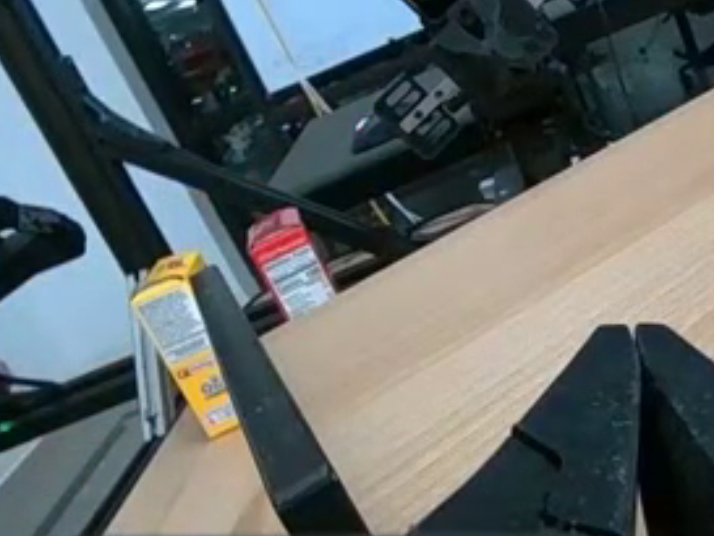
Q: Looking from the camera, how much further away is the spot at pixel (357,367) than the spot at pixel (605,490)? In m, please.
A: 0.211 m
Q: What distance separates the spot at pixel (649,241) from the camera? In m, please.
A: 0.253 m
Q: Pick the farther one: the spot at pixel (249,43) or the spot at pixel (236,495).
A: The spot at pixel (249,43)
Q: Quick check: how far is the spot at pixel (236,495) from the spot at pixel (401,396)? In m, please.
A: 0.363 m
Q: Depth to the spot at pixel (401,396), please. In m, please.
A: 0.242 m
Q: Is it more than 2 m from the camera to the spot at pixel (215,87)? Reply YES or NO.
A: YES
